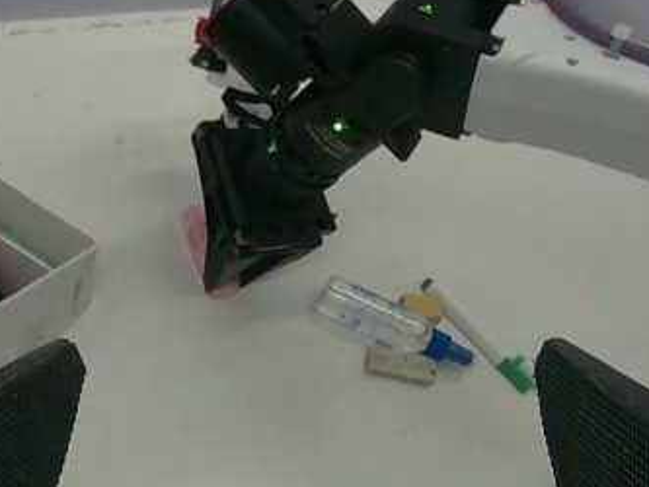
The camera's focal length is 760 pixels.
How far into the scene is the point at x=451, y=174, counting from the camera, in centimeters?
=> 74.0 cm
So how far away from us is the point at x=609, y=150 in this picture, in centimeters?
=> 37.3 cm
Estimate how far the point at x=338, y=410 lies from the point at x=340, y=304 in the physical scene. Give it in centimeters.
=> 8.6 cm
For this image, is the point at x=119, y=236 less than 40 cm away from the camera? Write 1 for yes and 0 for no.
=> 0
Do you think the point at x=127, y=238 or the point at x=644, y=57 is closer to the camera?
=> The point at x=644, y=57
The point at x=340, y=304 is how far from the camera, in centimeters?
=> 60.1 cm
